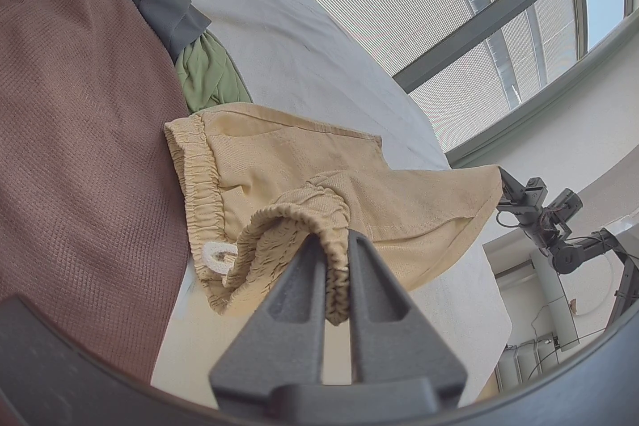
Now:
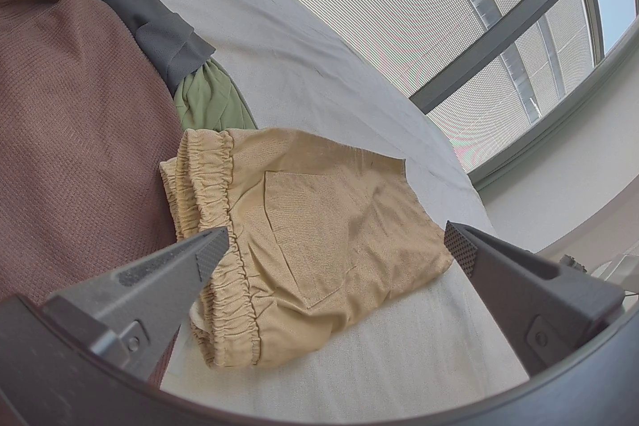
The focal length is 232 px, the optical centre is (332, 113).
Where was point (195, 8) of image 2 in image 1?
out of view
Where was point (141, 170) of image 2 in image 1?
[148, 130]
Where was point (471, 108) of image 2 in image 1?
[453, 90]
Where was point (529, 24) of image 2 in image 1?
[516, 13]
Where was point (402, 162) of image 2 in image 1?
[380, 139]
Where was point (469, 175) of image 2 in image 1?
[447, 154]
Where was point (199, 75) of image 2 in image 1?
[197, 45]
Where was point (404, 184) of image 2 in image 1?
[381, 159]
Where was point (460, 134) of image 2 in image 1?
[440, 114]
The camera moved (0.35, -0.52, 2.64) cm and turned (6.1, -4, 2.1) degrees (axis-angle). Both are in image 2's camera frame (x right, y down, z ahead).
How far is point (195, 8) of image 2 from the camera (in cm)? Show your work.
In image 1: out of view, so can't triangulate
Depth by eye ≈ 33.3 cm
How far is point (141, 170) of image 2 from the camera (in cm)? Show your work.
In image 1: (148, 130)
Lens distortion: too large to triangulate
Depth by eye ≈ 13.4 cm
